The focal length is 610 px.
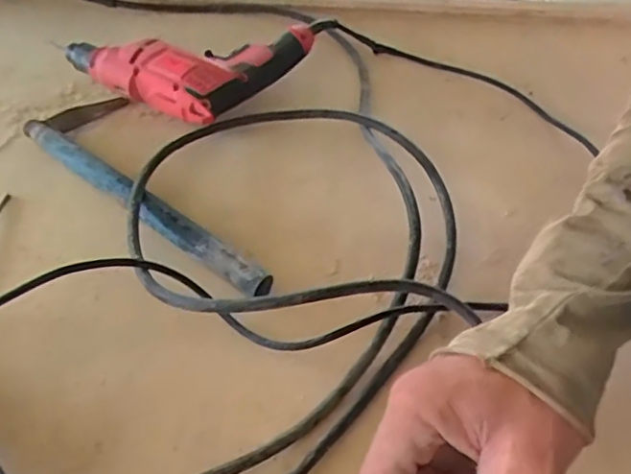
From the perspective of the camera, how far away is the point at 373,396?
448mm

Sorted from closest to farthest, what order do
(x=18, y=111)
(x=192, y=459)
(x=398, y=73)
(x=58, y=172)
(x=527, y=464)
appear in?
1. (x=527, y=464)
2. (x=192, y=459)
3. (x=58, y=172)
4. (x=18, y=111)
5. (x=398, y=73)

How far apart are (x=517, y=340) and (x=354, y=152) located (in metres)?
0.405

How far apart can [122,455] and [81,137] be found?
381 millimetres

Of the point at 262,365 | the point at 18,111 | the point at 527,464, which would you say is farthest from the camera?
the point at 18,111

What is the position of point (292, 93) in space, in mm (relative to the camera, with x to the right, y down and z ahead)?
(-28, -169, 718)

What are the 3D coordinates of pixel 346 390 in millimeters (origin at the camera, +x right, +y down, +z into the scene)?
(23, 113, 448)

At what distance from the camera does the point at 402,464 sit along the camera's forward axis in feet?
0.832

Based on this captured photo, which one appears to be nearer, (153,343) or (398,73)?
(153,343)

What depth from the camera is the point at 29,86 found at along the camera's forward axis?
754mm

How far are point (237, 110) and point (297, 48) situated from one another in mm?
114

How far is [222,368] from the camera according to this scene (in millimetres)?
469

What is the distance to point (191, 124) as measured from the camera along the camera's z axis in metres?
0.644

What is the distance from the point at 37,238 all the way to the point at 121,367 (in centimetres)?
18.0

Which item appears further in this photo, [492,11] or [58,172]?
[492,11]

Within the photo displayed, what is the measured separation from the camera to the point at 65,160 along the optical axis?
0.601 metres

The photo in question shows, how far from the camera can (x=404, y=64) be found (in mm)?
777

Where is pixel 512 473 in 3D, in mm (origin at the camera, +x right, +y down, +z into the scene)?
(77, 92, 237)

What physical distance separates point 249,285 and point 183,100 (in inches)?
9.76

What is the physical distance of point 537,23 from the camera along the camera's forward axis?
795 mm

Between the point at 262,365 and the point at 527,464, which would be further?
the point at 262,365

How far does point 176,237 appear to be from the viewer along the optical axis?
54.0 cm

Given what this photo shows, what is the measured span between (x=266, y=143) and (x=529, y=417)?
45.0 cm
